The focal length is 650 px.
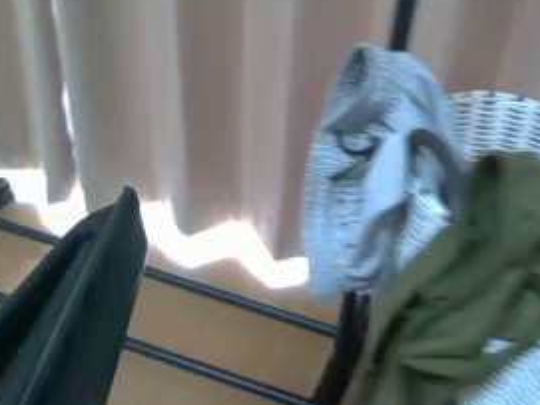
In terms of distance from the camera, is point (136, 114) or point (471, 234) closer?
point (471, 234)

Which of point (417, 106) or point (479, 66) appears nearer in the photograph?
point (417, 106)

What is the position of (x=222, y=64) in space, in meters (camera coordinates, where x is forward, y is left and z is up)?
(0.933, 0.064, 0.190)

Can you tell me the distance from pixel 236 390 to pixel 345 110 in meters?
0.481

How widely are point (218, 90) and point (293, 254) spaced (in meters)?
0.298

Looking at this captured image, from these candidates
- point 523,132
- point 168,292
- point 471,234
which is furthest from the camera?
point 168,292

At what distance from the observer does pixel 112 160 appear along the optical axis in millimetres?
1068

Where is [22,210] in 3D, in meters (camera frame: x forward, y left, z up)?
(1.132, 0.411, -0.016)

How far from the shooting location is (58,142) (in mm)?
1088

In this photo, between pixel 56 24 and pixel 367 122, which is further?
pixel 56 24

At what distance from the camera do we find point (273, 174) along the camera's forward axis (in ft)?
3.301

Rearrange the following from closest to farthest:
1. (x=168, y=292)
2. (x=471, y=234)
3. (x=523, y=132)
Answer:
(x=471, y=234)
(x=523, y=132)
(x=168, y=292)

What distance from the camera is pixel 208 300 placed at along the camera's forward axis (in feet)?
3.288

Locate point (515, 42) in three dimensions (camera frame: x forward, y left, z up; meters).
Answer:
(0.795, -0.305, 0.198)

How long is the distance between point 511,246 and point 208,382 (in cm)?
57.2

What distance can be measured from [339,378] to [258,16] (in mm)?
491

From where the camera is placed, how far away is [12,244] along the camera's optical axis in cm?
107.1

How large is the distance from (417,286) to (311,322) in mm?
527

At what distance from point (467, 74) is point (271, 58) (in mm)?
266

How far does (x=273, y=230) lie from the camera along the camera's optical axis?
1.053 meters

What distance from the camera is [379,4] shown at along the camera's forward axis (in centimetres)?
83.3

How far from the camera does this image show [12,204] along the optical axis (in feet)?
3.754

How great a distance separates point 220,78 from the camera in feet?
3.105
